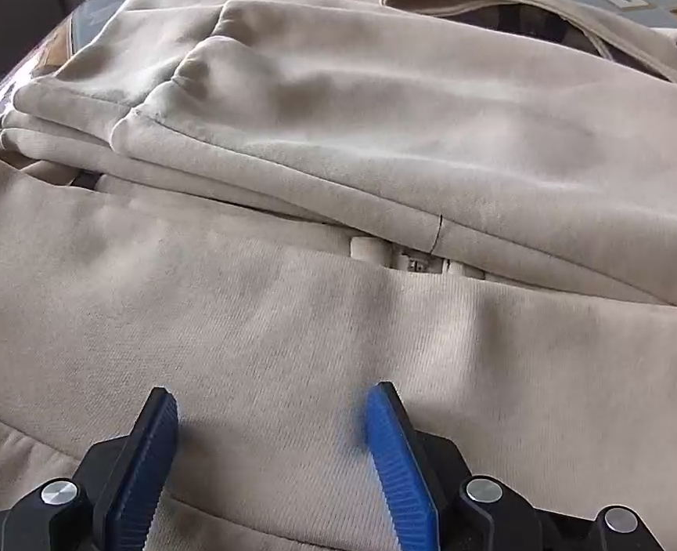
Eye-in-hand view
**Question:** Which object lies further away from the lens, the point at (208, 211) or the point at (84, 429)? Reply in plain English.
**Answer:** The point at (208, 211) is more distant.

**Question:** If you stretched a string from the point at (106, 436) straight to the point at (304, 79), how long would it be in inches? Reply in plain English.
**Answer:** About 6.2 inches.

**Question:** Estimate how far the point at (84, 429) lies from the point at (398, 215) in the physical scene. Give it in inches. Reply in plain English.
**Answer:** That's roughly 4.4 inches.

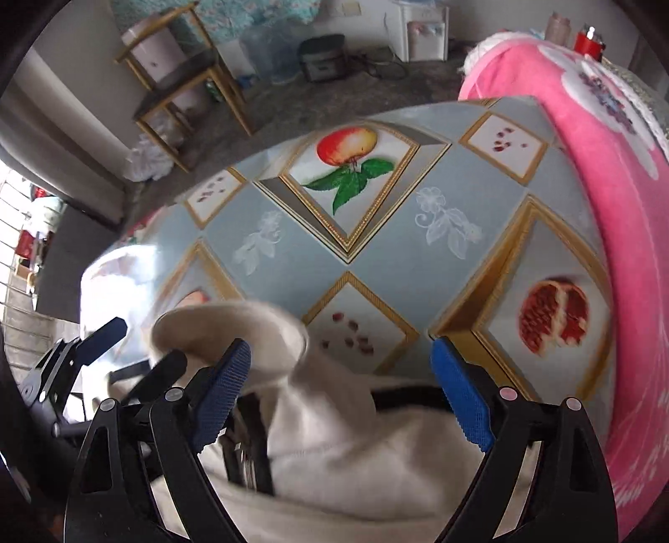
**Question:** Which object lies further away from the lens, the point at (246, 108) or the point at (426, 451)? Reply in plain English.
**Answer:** The point at (246, 108) is more distant.

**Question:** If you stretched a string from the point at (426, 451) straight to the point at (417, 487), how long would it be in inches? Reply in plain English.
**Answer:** About 0.9 inches.

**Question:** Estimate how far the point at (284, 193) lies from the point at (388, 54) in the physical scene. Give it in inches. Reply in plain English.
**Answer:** That's roughly 54.7 inches.

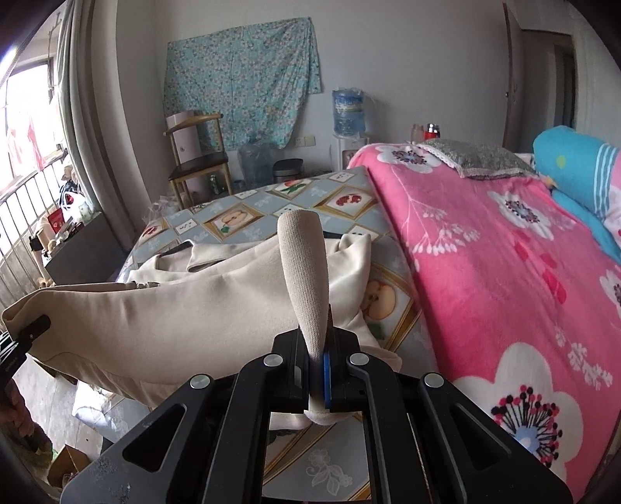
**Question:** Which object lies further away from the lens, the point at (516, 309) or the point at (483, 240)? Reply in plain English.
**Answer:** The point at (483, 240) is more distant.

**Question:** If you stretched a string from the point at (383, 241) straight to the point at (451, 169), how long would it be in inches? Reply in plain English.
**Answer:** About 18.1 inches.

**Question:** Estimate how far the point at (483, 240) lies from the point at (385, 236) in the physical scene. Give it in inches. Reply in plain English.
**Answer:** That's roughly 7.8 inches.

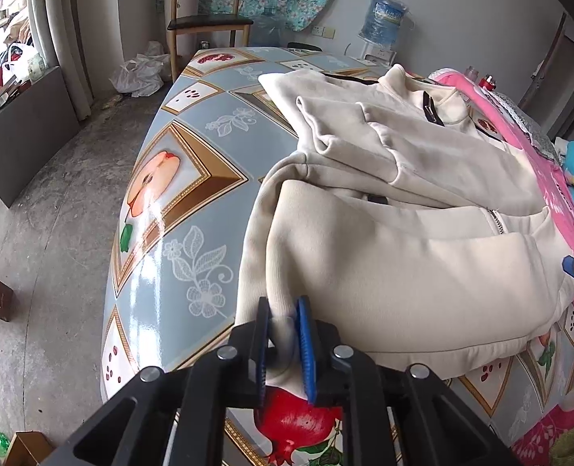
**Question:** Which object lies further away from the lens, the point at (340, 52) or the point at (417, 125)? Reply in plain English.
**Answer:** The point at (340, 52) is more distant.

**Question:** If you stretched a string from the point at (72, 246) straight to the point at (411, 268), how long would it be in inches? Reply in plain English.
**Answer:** About 34.4 inches.

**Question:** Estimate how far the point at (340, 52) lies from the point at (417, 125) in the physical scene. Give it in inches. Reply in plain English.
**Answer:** That's roughly 70.1 inches.

